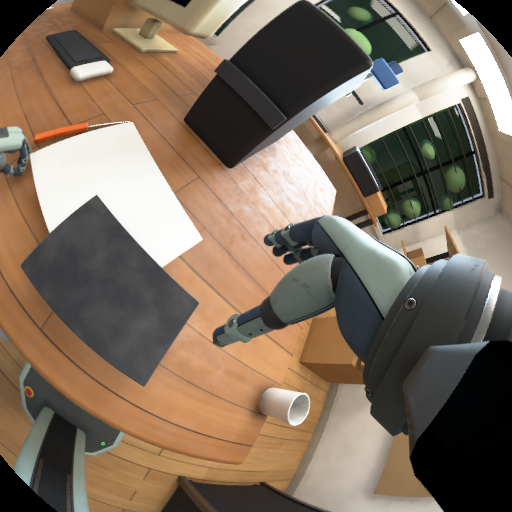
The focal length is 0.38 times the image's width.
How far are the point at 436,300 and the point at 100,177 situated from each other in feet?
1.23

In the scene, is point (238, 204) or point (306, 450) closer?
point (238, 204)

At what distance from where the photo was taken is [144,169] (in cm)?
28.3

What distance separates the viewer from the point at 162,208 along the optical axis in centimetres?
29.4

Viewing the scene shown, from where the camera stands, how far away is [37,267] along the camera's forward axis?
13.5 centimetres

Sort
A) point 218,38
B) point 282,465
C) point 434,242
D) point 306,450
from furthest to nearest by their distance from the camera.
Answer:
point 434,242
point 218,38
point 306,450
point 282,465

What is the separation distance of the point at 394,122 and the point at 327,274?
2692 millimetres

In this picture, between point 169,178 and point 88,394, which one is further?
point 169,178

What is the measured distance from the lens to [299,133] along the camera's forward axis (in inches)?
85.61

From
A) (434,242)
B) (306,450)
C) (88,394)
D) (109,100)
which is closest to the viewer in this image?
(88,394)

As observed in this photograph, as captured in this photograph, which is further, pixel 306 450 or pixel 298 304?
pixel 306 450

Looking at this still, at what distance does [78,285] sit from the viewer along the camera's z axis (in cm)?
17.5

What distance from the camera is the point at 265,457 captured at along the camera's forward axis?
1.03 m

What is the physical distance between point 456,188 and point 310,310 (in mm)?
3244

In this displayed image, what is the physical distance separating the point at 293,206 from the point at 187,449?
76.1 cm

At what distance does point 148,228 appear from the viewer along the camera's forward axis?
10.62 inches

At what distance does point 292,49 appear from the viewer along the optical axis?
0.23 meters

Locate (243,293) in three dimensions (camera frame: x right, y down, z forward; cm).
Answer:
(-2.8, 8.3, 42.7)

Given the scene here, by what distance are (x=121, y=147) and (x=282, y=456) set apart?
2.31 metres

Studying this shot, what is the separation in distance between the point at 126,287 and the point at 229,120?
43.0cm

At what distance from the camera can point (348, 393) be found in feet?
5.36

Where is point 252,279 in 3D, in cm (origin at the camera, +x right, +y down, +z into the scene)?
(-0.8, 5.5, 45.6)

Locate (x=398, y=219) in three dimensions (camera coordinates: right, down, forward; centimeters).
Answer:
(215.2, -55.1, 236.7)
